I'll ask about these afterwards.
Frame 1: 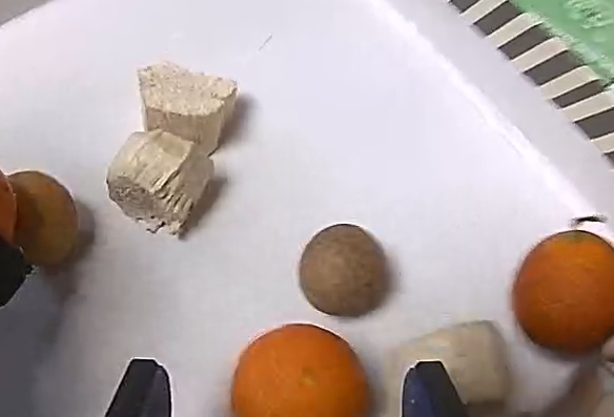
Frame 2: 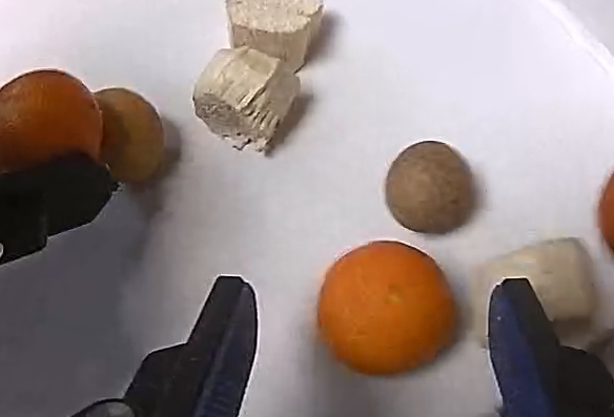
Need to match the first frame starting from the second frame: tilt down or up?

up

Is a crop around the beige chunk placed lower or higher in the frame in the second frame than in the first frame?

higher

